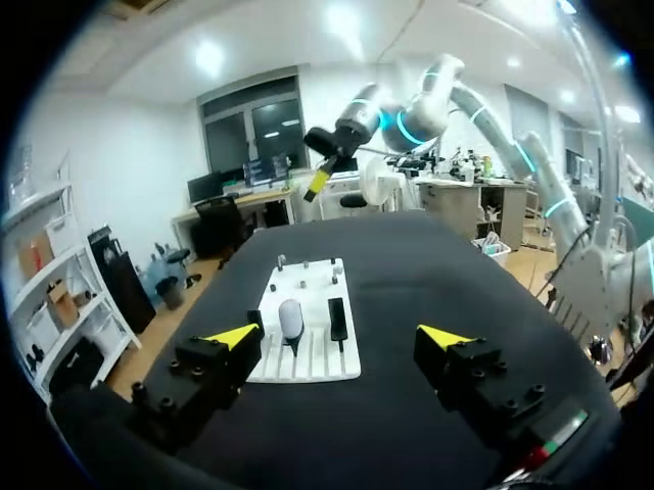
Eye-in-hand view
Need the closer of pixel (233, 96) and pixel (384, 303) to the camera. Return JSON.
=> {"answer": "pixel (384, 303)"}
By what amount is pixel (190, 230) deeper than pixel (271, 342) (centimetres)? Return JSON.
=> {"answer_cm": 229}
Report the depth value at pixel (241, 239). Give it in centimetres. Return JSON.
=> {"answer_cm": 193}
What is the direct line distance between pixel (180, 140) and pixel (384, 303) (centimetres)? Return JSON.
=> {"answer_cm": 348}
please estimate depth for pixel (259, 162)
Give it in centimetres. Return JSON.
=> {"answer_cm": 229}
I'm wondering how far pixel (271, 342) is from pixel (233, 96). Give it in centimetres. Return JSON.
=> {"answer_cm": 358}
